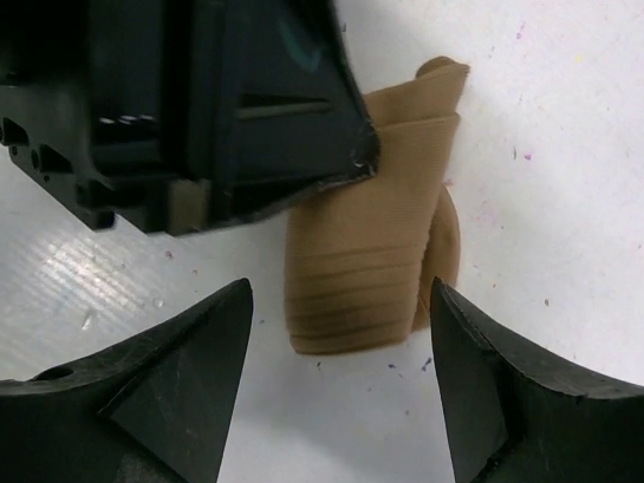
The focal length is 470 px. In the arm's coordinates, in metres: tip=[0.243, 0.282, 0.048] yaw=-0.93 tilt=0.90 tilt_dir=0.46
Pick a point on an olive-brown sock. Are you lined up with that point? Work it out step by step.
Olive-brown sock: pixel (368, 243)
Where the gripper would land if lowered straight down: (336, 291)
Gap right in the image ≈ 0.011 m
Gap up in the image ≈ 0.016 m
Image right, in the arm's axes = (cos(yaw), sin(yaw)) = (cos(-0.93), sin(-0.93)) = (0.598, -0.802)
Image up, in the arm's axes = (-sin(yaw), cos(yaw)) = (0.802, 0.598)
Move = gap right × image right + gap up × image up = 0.011 × (0.598, -0.802) + 0.016 × (0.802, 0.598) = (0.019, 0.001) m
Target = tip + move = (0.243, 0.282) + (0.019, 0.001) = (0.262, 0.283) m
Length of the move = √(0.019² + 0.001²) = 0.019 m
Lined up (within 0.02 m)? 0.019 < 0.02, so yes
